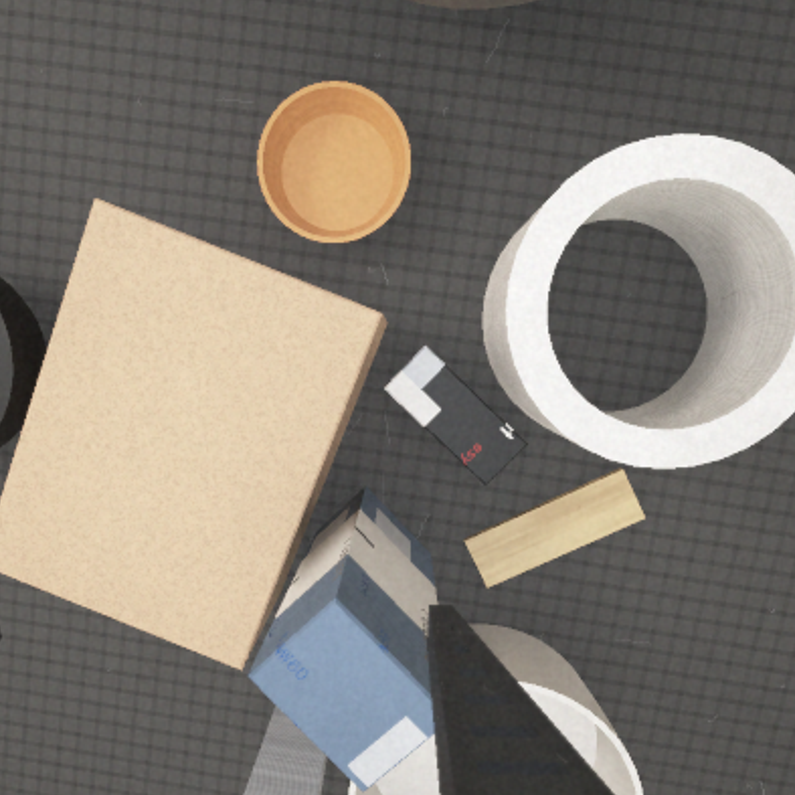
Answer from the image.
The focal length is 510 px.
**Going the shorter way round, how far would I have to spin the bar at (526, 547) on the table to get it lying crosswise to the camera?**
26°.

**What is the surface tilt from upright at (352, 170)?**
90°.

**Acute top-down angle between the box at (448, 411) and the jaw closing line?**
43°.

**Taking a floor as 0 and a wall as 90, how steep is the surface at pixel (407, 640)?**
90°.

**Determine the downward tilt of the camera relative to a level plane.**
85°.

